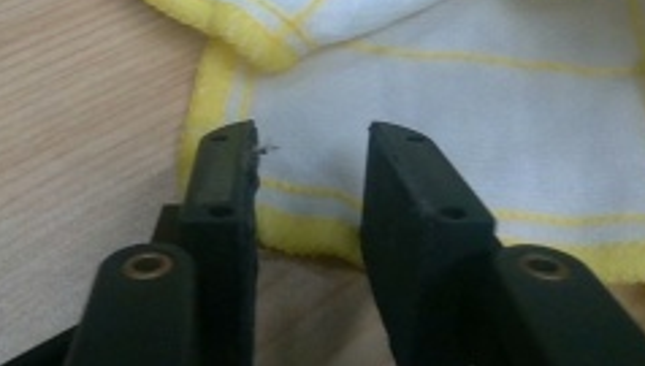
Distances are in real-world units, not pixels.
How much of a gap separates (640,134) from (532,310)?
82 mm

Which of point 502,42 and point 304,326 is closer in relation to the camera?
point 304,326

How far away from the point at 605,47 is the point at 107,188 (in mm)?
112

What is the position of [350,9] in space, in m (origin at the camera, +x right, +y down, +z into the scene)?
(0.005, -0.031, 0.106)

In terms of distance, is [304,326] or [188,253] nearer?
[188,253]

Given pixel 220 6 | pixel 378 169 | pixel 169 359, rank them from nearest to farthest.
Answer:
pixel 169 359, pixel 378 169, pixel 220 6

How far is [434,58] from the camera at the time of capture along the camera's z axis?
119 millimetres

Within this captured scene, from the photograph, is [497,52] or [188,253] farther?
[497,52]

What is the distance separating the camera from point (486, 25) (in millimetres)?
129

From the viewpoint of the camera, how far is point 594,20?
0.139m

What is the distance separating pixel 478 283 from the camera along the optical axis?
0.245 feet

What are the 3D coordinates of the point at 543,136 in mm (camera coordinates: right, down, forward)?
(45, -10, 127)

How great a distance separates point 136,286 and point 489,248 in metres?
0.042

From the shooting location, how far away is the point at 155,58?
126 millimetres

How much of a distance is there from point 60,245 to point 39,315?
13 mm

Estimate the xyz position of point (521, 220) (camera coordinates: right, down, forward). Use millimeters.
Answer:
(33, 6, 104)

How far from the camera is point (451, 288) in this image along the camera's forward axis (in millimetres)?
76

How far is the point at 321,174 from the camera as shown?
3.98 inches

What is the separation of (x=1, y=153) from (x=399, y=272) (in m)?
0.083

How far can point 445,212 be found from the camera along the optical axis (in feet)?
0.249

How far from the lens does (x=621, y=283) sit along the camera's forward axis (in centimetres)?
10.2

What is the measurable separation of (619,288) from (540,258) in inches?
1.51

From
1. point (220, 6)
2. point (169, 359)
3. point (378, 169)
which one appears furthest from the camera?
point (220, 6)
